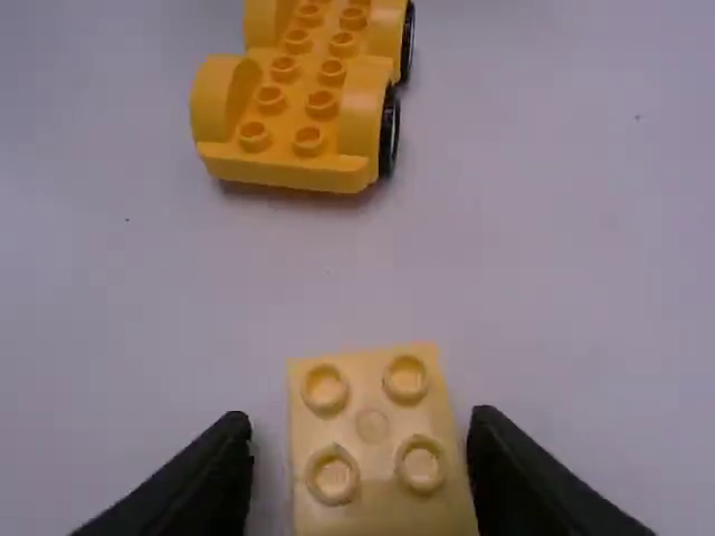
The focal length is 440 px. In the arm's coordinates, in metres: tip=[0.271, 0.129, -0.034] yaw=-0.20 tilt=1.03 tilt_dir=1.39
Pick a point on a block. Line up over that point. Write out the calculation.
Block: at (374, 448)
Going straight down, the gripper lands at: (362, 433)
Error right in the picture: about 0.003 m
Error up in the picture: about -0.005 m
Picture right, in the arm's axes = (cos(yaw), sin(yaw)) = (cos(-0.20), sin(-0.20)) = (0.980, -0.199)
Picture up, in the arm's axes = (-sin(yaw), cos(yaw)) = (0.199, 0.980)
Move = error right * picture right + error up * picture up = 0.003 * (0.980, -0.199) + (-0.005) * (0.199, 0.980) = (0.002, -0.005) m
Goal = tip + move = (0.271, 0.129) + (0.002, -0.005) = (0.273, 0.124) m
Distance to move = sqrt(0.002^2 + (-0.005)^2) = 0.005 m
Lined up already (within 0.02 m)? 0.005 < 0.02, so yes
